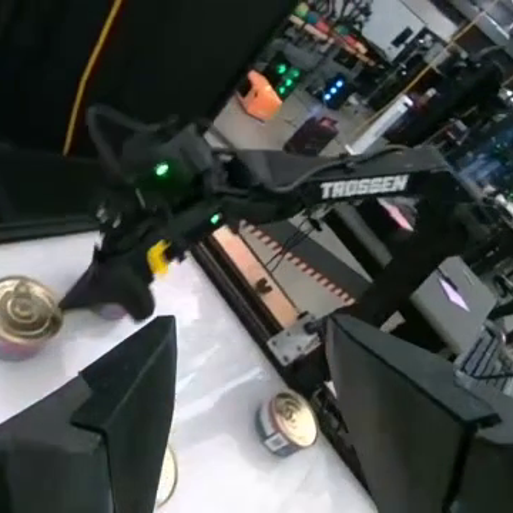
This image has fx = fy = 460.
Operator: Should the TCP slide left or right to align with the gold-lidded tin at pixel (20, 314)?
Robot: left
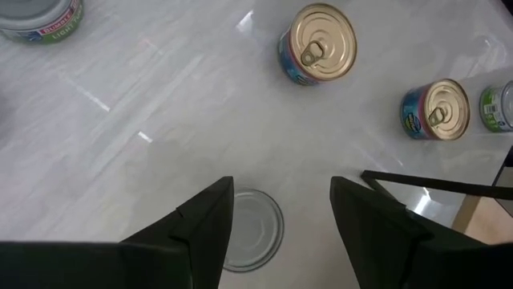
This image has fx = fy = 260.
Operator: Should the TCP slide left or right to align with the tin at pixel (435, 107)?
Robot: right
